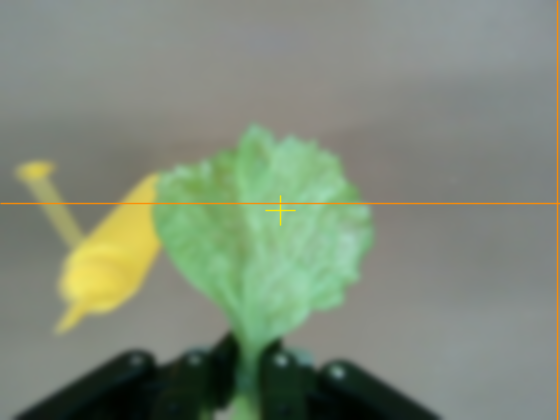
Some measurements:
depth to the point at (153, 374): 11 centimeters.
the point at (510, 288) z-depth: 40 centimeters.
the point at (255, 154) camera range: 15 centimeters.
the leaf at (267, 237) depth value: 15 centimeters.
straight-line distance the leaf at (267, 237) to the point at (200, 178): 4 centimeters.
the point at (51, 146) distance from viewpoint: 32 centimeters.
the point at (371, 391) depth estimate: 10 centimeters.
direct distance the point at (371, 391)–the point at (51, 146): 35 centimeters.
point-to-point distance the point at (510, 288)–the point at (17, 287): 59 centimeters.
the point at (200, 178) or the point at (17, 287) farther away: The point at (17, 287).
